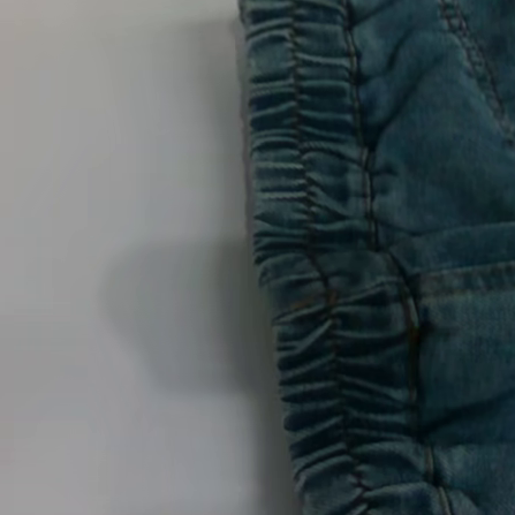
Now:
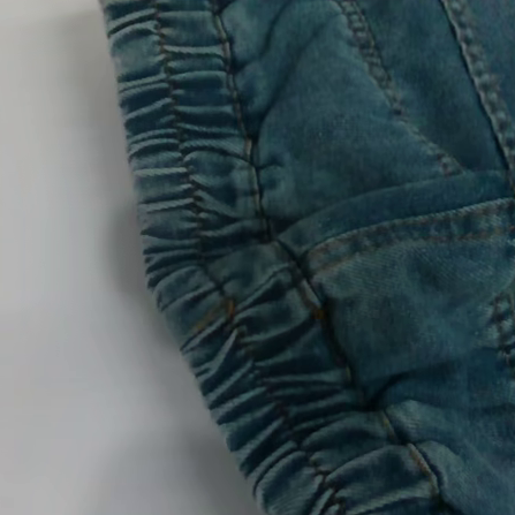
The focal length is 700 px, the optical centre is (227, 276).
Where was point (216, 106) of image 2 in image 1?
[337, 113]
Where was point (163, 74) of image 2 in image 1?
[291, 79]
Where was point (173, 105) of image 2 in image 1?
[297, 108]
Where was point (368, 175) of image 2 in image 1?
[478, 195]
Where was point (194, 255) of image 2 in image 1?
[301, 244]
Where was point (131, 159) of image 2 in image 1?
[253, 153]
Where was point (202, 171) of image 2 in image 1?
[318, 169]
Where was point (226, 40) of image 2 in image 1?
[354, 54]
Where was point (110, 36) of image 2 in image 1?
[248, 39]
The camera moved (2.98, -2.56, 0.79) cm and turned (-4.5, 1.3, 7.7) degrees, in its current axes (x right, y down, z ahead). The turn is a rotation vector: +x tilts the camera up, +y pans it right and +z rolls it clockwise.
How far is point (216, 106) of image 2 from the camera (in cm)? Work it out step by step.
Same point in image 1: (337, 113)
Lens distortion: small
Corrected for the turn = (337, 113) rotated by (4.5, -1.3, -7.7) degrees = (296, 42)
Shift in x = 296 - 216 = 80 px
Pixels from centre = 296 - 227 = 69 px
Depth = (focal length * move right - pixels from centre * move ahead) / shift = (700 * 2.98 - 69 * 0.79) / 80 = (2086 - 54.51) / 80 = 2031.49 / 80 = 25.4 cm
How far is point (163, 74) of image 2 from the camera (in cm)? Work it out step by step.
Same point in image 1: (291, 79)
Lens distortion: small
Corrected for the turn = (291, 79) rotated by (4.5, -1.3, -7.7) degrees = (245, 13)
Shift in x = 245 - 163 = 82 px
Pixels from centre = 245 - 227 = 18 px
Depth = (focal length * move right - pixels from centre * move ahead) / shift = (700 * 2.98 - 18 * 0.79) / 82 = (2086 - 14.22) / 82 = 2071.78 / 82 = 25.3 cm
